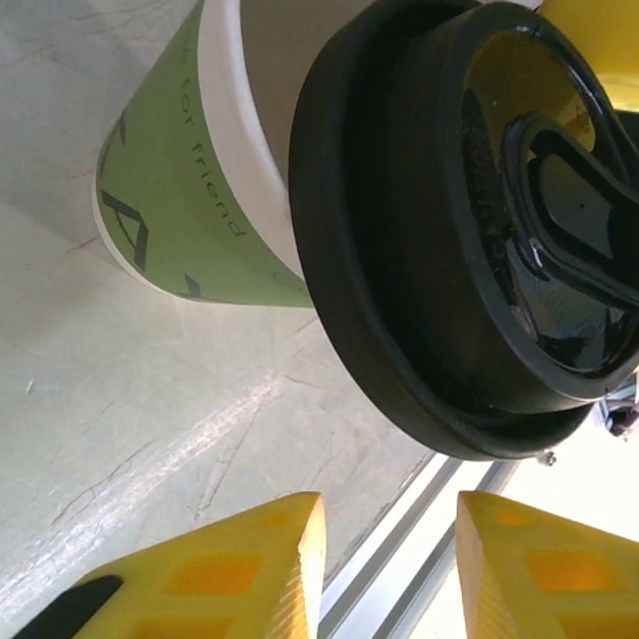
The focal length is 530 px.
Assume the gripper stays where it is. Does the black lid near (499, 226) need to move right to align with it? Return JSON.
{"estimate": false}
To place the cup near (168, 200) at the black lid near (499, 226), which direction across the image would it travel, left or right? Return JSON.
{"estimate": "right"}
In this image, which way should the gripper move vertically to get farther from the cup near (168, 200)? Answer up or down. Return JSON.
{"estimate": "down"}
